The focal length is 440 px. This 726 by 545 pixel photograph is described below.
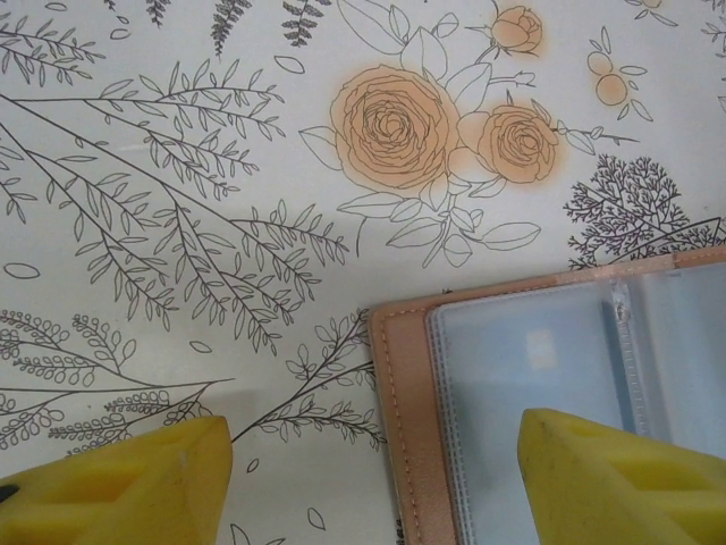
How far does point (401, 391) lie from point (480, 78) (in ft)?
0.332

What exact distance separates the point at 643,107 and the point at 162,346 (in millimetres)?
174

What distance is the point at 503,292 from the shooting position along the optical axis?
13.4cm

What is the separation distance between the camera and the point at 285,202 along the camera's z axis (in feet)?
0.409

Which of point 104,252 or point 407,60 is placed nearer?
point 104,252

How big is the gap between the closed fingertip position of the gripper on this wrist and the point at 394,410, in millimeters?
31

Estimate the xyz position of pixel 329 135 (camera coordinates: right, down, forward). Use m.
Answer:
(-0.011, -0.040, 0.130)

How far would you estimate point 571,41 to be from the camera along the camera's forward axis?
0.495 ft

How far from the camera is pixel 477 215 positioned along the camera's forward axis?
13.6 centimetres

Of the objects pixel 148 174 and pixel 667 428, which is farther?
pixel 667 428

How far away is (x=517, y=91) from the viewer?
0.473ft

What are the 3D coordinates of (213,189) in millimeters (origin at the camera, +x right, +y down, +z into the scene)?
(-42, -23, 121)

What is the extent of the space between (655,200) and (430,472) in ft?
0.386

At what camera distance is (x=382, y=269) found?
128 mm

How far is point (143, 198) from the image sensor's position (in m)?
0.117

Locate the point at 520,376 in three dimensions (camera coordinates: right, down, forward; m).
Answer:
(0.046, 0.031, 0.133)

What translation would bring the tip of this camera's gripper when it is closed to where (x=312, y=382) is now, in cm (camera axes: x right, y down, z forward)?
(-1.7, -0.5, 2.7)

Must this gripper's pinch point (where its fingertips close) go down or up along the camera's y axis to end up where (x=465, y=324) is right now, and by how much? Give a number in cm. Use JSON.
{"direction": "up", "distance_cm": 1.9}

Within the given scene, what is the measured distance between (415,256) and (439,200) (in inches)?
0.75

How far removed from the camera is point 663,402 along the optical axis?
5.62 inches

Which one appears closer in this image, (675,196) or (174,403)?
(174,403)

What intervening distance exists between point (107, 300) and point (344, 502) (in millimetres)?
82

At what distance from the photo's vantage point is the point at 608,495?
0.199 feet

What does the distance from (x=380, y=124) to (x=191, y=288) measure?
2.85 inches

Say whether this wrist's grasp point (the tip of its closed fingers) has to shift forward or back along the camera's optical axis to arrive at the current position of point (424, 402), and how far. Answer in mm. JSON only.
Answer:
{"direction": "forward", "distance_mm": 32}
